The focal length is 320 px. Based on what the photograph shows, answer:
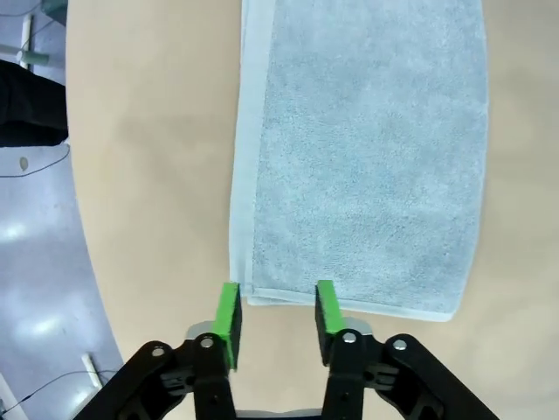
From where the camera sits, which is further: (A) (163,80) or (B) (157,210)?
(B) (157,210)

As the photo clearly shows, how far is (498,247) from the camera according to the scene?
20.0 centimetres

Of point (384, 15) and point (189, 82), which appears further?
point (189, 82)

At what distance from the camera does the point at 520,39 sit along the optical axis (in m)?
0.16

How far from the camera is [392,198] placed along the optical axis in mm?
206

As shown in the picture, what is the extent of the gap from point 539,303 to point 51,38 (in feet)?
6.41

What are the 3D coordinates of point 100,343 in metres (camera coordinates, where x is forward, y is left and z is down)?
(1.431, 0.965, 0.693)

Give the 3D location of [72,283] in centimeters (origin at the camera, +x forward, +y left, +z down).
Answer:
(137.6, 106.9, 35.6)

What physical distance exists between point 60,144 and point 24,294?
105.1 cm

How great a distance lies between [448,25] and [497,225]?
0.492 ft

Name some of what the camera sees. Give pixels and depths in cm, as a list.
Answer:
- towel (367, 158): 20.4 cm

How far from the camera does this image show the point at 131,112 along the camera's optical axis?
8.77 inches

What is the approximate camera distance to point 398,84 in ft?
0.62

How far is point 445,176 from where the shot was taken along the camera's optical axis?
197mm

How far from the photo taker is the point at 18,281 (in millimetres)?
1488

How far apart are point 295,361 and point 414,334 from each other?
3.92 inches

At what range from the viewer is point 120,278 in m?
0.26

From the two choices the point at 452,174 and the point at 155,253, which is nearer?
the point at 452,174
